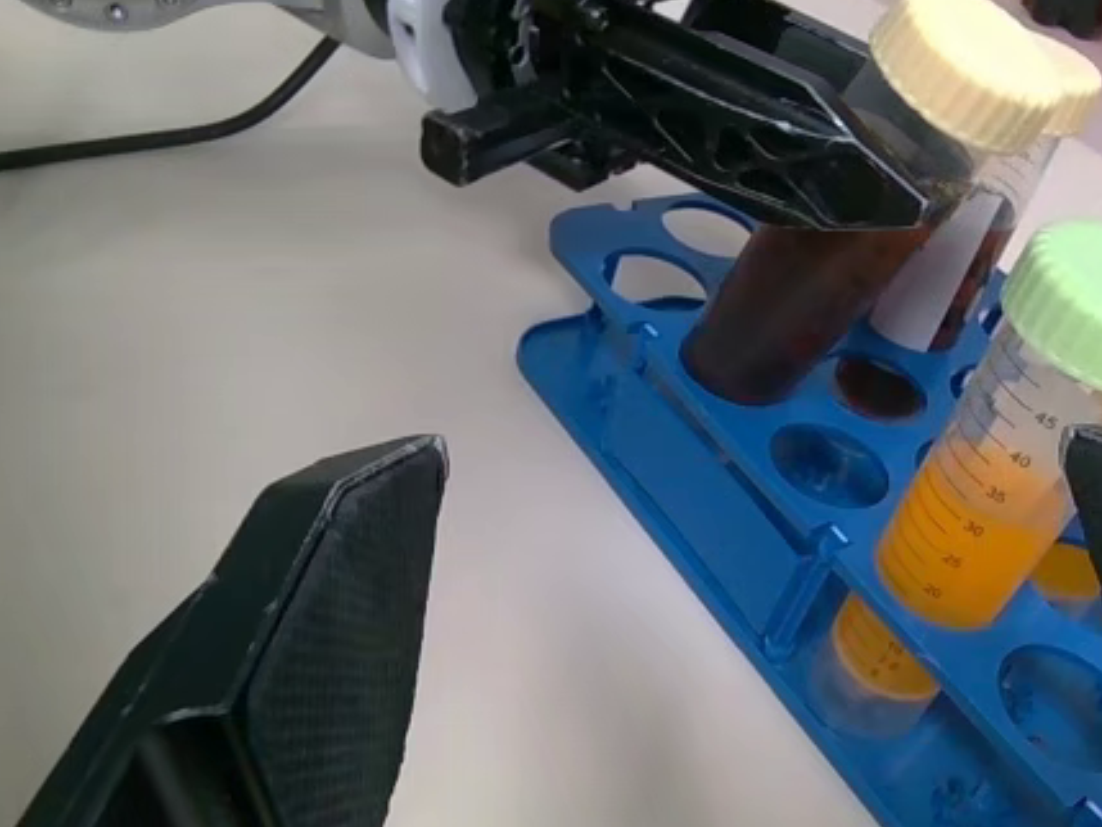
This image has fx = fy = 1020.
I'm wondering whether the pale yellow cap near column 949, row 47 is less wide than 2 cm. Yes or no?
No
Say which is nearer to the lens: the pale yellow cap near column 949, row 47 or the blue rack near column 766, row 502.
The pale yellow cap
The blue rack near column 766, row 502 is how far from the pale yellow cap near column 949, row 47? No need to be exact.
9 cm
